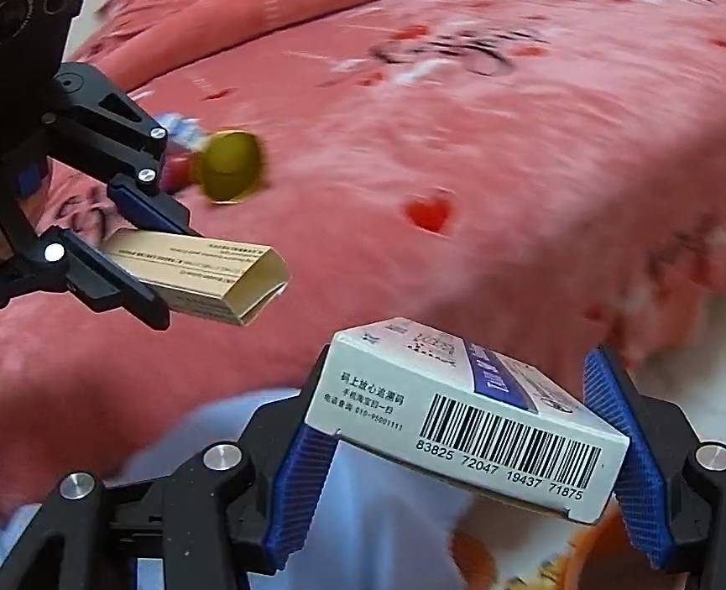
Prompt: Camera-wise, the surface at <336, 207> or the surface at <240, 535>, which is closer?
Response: The surface at <240, 535>.

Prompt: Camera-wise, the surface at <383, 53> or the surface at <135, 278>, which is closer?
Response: The surface at <135, 278>.

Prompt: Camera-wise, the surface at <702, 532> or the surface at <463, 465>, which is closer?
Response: The surface at <702, 532>.

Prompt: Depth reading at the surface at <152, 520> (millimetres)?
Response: 79 mm.

